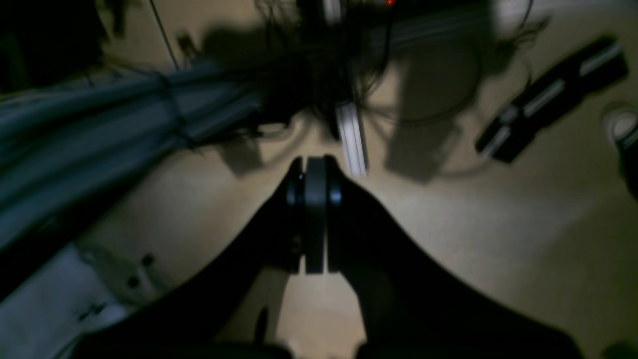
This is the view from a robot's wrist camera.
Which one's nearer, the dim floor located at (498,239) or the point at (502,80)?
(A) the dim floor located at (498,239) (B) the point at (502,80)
(B)
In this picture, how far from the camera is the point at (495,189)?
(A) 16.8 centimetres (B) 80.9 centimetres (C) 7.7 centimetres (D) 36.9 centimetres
(B)
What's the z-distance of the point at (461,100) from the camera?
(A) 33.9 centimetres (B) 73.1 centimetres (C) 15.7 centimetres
(B)
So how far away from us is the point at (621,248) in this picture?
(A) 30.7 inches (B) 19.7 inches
(A)
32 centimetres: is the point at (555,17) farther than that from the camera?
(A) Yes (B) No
(A)
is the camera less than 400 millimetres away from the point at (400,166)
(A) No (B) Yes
(A)
